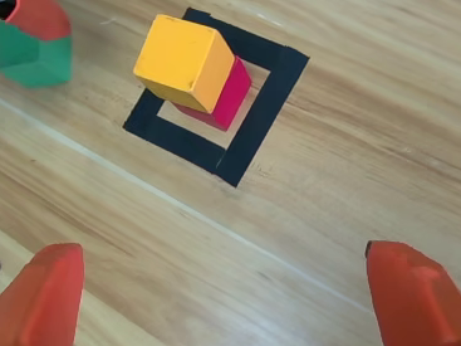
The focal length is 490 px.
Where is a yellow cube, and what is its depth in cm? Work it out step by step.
Pixel: (185, 63)
Edges: (143, 45), (226, 78)
Apparent size = sqrt((226 - 143)**2 + (78 - 45)**2) = 89 px
True size ~ 5.2 cm
Distance from the camera = focal length * true size / apparent size = 490 * 5.2 / 89 = 28.6 cm
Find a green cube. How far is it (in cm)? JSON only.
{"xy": [34, 63], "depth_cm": 35.7}
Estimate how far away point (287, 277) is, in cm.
32.5
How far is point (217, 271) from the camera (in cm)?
33.9
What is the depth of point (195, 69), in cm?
27.2
